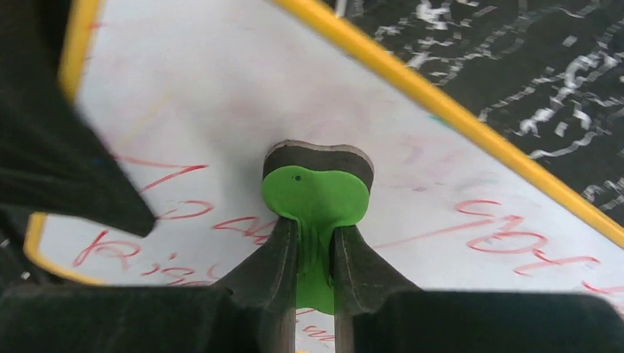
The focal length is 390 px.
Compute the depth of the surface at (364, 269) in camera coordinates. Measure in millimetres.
89 millimeters

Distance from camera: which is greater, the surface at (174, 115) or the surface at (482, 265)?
the surface at (482, 265)

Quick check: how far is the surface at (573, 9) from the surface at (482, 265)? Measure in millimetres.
247 millimeters

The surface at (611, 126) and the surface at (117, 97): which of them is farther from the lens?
the surface at (611, 126)

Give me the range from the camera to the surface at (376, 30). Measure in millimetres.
280 millimeters

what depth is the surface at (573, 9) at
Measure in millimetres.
291 millimeters

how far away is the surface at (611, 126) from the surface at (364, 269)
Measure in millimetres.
323 millimeters

